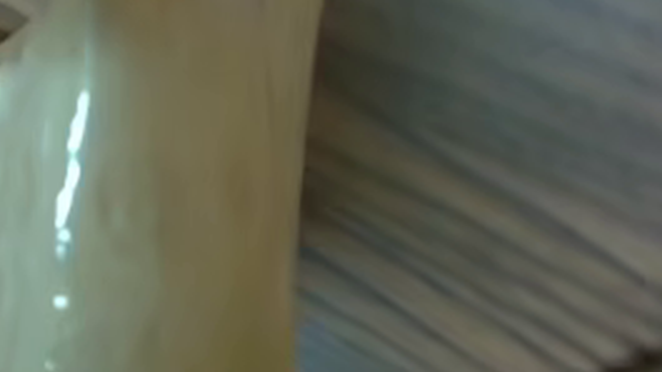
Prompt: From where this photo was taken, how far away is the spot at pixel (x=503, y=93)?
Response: 17.8 centimetres

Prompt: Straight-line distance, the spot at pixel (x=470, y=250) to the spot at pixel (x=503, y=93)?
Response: 3.5 centimetres

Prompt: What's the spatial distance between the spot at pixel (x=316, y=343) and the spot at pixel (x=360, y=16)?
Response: 7.7 centimetres

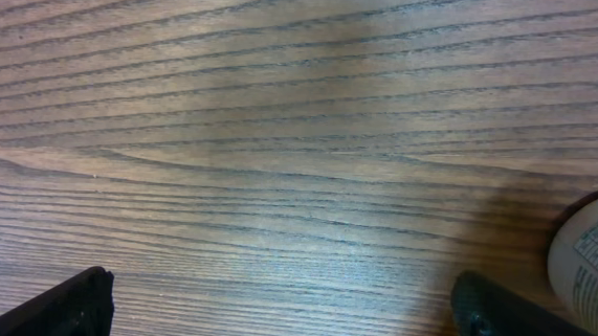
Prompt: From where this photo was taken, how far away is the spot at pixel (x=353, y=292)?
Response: 17.5 centimetres

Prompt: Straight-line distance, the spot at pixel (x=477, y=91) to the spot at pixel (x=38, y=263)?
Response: 24.4 centimetres

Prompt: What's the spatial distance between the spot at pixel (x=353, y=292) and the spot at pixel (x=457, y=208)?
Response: 6.6 centimetres

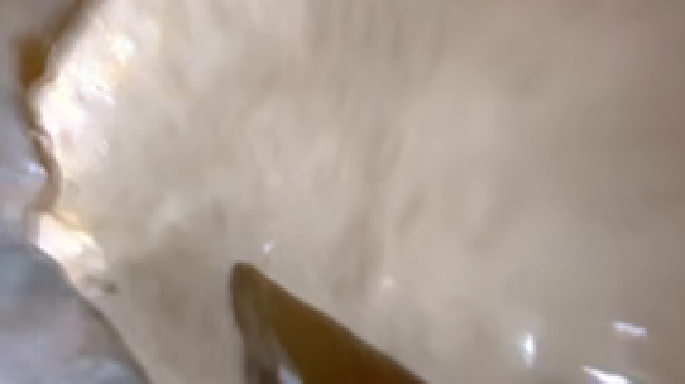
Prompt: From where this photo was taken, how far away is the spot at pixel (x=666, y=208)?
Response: 12.4 centimetres

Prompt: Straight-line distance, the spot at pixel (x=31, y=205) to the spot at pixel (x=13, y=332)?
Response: 3.7 centimetres

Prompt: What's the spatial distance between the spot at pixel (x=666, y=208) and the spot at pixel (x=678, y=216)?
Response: 0.2 centimetres

